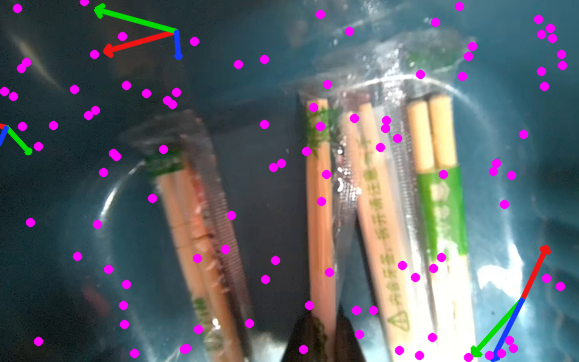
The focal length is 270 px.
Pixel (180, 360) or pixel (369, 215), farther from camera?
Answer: pixel (180, 360)
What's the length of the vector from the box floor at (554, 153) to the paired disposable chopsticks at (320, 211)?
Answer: 6.6 centimeters
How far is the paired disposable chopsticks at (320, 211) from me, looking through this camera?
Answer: 7.4 centimeters
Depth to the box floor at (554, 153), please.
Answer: 6.7 centimeters
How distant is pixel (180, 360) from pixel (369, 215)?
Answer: 8.0 centimeters
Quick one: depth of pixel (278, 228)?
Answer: 8.5 centimeters
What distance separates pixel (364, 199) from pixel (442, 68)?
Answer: 3.8 centimeters
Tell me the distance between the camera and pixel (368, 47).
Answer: 6.7 centimeters
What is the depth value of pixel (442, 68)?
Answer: 6.6 centimeters
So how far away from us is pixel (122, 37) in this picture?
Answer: 7.6 centimeters
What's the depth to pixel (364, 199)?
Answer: 7.4 centimeters
